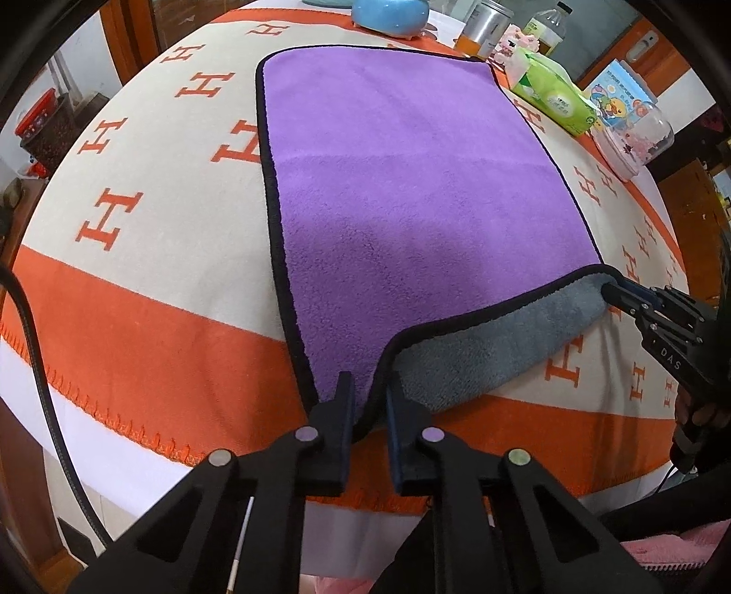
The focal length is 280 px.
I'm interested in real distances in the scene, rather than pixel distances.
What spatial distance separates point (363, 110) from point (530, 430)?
0.264 m

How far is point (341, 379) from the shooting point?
11.2 centimetres

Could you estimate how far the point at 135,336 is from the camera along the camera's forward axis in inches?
4.60

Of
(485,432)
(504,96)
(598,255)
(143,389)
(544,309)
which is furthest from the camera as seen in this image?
(504,96)

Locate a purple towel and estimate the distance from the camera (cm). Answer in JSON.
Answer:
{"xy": [411, 183], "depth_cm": 17.0}

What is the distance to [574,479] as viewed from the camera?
0.514 feet

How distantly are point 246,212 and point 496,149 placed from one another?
0.215 m

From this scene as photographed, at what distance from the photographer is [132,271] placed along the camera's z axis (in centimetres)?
12.3

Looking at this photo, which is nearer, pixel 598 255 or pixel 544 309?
pixel 544 309

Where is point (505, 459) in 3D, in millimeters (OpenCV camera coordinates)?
(40, 43, 65)

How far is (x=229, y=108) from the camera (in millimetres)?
160

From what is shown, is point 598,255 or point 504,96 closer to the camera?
point 598,255

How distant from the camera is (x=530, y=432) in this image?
15.5cm

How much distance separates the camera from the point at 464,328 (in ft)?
0.487

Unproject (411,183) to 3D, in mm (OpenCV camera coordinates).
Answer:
(31, -83, 170)

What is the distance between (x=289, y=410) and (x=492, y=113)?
0.322 m

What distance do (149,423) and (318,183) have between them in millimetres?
169

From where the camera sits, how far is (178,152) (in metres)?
0.144
